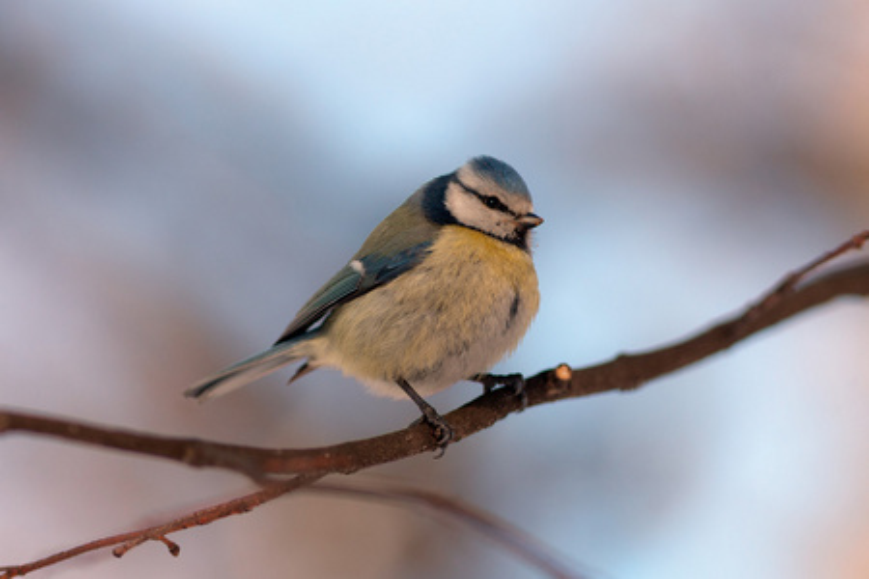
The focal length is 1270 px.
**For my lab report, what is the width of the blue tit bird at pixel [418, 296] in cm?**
5.0

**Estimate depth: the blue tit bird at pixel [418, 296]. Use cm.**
34.8

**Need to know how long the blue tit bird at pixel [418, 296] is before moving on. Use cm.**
10.8

